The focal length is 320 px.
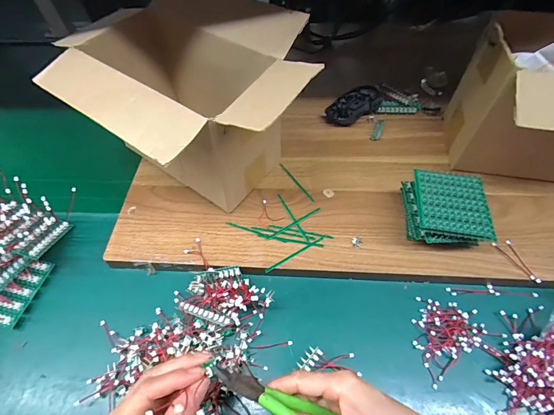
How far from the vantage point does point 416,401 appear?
1.140ft

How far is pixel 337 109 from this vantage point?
1.807 ft

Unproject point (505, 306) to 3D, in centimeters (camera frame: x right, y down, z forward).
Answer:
(27.8, 12.1, 39.2)

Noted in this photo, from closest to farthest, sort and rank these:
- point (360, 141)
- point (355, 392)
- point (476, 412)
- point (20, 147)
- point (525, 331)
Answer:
point (355, 392) < point (476, 412) < point (525, 331) < point (360, 141) < point (20, 147)

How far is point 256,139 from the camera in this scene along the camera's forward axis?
1.327ft

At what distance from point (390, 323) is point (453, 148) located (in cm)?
27.7

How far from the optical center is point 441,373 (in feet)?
1.18

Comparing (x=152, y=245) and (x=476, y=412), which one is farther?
(x=152, y=245)

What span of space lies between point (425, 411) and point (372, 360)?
7.0 cm

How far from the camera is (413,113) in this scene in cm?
55.3

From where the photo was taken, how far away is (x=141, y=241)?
17.20 inches

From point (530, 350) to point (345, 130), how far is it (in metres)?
0.38

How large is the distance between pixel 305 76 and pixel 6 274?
44.0 cm

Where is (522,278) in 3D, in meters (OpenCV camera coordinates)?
(0.293, 0.085, 0.385)

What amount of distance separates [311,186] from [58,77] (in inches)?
13.51

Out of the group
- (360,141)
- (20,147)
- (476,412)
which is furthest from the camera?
(20,147)

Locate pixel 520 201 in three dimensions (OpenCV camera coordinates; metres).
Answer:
(0.335, -0.009, 0.443)

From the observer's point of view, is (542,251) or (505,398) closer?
(505,398)

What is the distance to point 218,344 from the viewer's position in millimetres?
375

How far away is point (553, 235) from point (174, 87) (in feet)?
1.92

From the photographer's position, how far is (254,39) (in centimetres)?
38.3

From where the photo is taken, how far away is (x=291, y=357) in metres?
0.37

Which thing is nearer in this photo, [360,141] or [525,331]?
[525,331]
